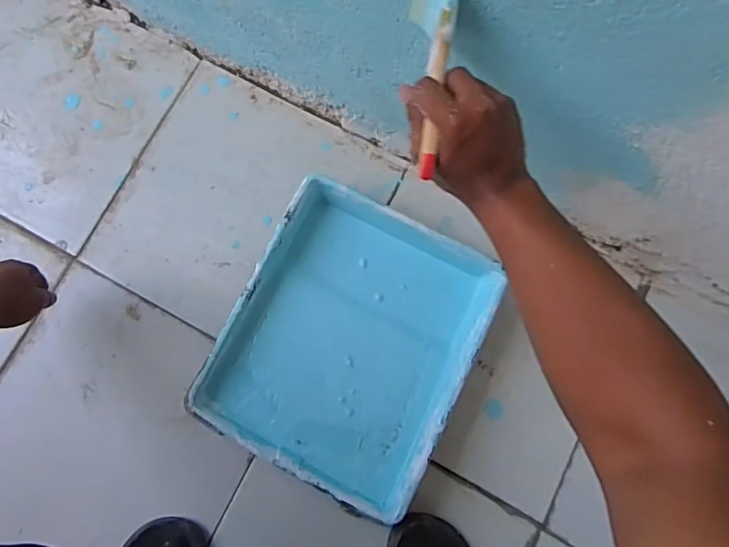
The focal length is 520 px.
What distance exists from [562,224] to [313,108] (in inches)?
17.44

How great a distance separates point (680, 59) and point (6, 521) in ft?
2.831

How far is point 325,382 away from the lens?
2.197 ft

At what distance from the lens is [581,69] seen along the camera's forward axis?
0.510 metres

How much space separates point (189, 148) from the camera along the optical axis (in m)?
0.730

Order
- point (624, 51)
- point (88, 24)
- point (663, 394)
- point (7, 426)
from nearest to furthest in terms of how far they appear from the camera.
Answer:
point (663, 394), point (624, 51), point (7, 426), point (88, 24)

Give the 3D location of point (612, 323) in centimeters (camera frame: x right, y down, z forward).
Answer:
(16.5, 3.3, 40.5)

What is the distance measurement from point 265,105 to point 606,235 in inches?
19.86

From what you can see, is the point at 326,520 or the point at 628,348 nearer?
the point at 628,348

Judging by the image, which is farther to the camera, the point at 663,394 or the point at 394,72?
the point at 394,72

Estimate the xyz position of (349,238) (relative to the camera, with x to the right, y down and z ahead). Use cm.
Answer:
(-2.8, -4.9, 72.7)

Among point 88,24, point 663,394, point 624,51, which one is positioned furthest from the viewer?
point 88,24

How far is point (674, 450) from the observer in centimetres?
35.8

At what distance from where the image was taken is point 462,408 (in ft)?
2.411

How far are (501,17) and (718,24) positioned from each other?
0.155 meters

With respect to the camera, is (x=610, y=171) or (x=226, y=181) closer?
(x=610, y=171)

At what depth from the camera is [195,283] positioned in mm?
703

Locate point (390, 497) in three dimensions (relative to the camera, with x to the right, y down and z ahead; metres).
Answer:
(0.022, 0.262, 0.649)

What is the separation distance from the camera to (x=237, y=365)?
0.655 m

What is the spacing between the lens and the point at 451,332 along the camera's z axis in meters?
0.720

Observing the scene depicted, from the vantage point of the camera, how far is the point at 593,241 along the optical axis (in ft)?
2.582

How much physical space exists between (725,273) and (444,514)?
0.461m

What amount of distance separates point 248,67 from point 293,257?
0.302 meters
